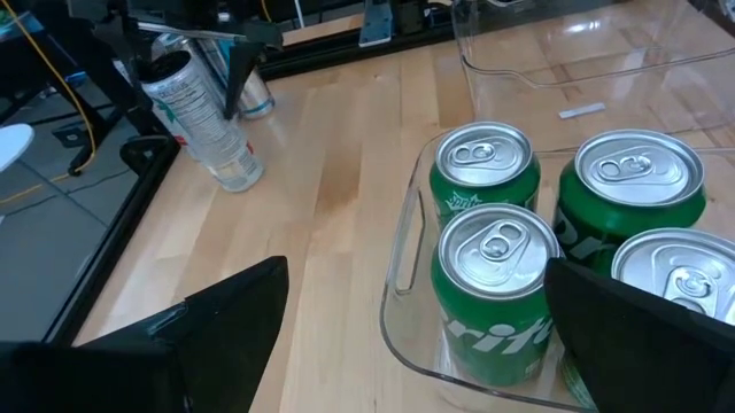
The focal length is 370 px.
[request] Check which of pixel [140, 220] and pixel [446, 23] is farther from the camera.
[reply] Pixel [446, 23] is further away.
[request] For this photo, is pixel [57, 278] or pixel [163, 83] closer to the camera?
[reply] Pixel [163, 83], by the look of it.
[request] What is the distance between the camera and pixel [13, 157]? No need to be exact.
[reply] Its depth is about 1223 millimeters.
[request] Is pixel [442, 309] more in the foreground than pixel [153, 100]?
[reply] yes
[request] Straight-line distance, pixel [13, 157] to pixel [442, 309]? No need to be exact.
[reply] Approximately 1618 millimeters.
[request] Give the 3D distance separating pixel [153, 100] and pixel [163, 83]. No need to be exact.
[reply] Approximately 27 millimeters.
